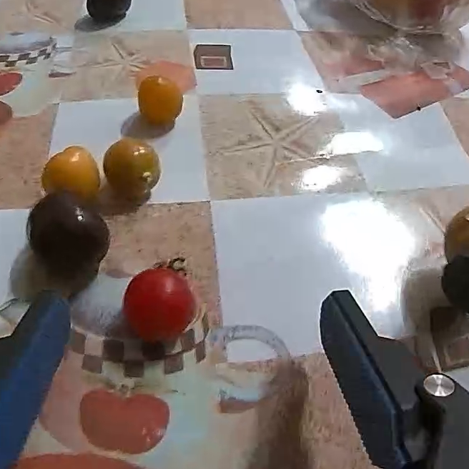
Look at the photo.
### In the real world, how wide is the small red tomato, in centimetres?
Close to 2.2cm.

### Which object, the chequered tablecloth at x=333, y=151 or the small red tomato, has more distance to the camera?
That's the chequered tablecloth.

